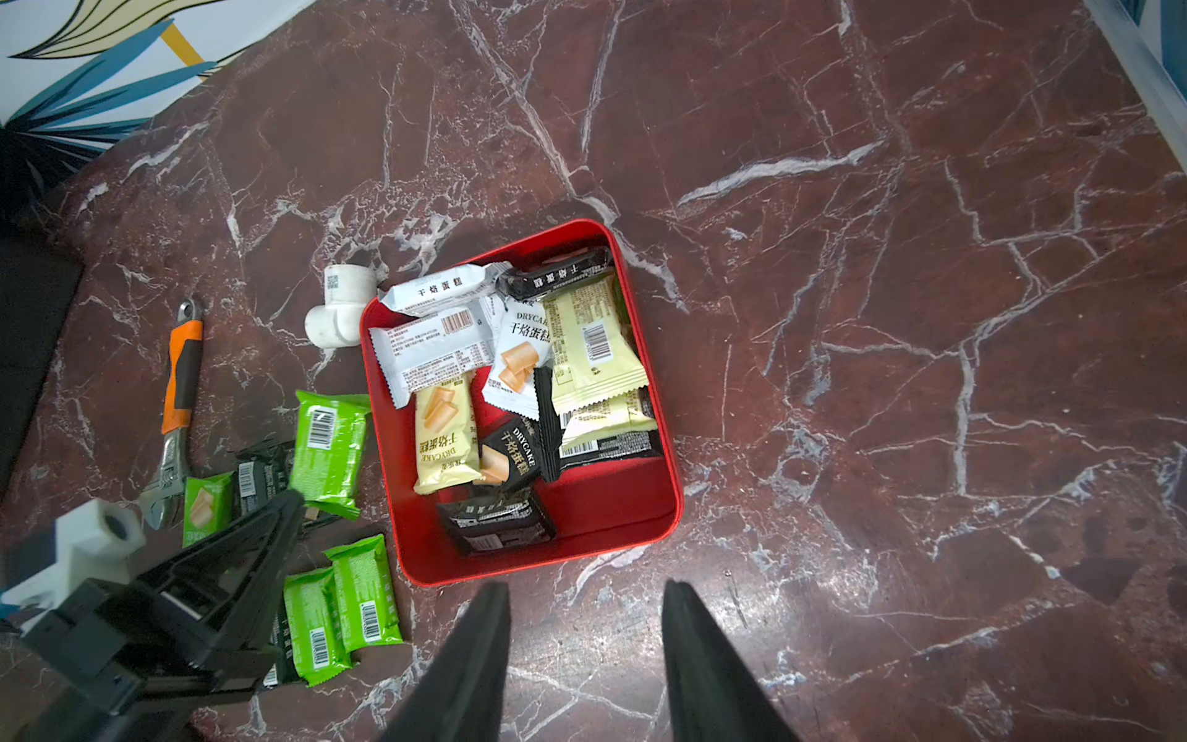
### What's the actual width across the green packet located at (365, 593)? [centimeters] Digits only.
5

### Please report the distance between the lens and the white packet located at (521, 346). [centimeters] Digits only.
28

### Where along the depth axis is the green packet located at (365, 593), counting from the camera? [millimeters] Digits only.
325

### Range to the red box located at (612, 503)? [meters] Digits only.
0.29

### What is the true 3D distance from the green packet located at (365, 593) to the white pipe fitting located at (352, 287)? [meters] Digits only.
0.22

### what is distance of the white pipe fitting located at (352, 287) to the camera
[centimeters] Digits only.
33

